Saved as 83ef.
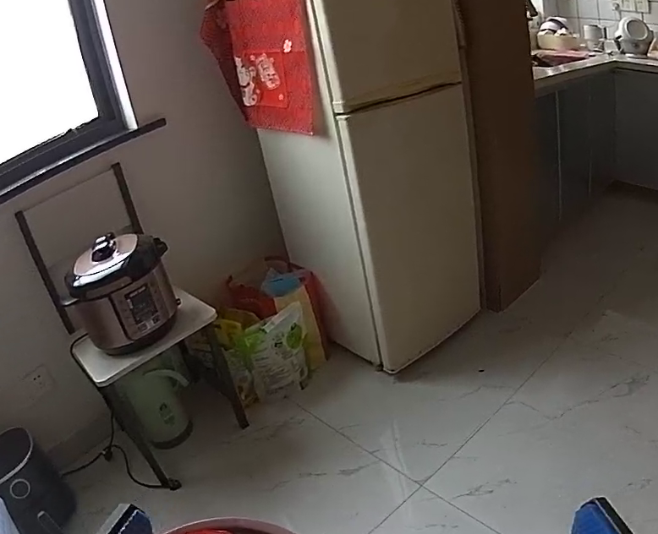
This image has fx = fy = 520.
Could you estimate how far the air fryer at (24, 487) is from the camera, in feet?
4.0 feet.
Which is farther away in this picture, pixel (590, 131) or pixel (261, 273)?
Pixel (590, 131).
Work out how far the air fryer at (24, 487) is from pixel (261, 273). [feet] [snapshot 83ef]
3.5 feet.
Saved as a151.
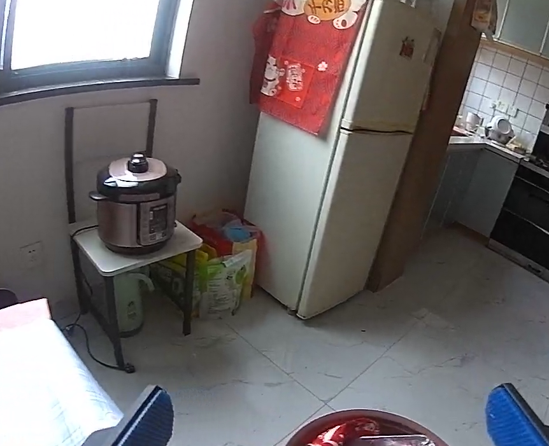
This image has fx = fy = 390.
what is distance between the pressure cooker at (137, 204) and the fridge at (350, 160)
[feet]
2.4 feet.
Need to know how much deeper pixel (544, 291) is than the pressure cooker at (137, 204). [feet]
4.0 feet.
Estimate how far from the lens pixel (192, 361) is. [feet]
4.6 feet.
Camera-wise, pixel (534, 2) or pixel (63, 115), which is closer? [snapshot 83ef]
Pixel (63, 115).
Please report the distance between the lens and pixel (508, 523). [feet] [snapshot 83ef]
3.6 feet.
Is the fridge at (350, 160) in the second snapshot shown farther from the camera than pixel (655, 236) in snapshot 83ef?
No.
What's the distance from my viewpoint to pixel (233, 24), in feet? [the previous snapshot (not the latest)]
4.8 feet.
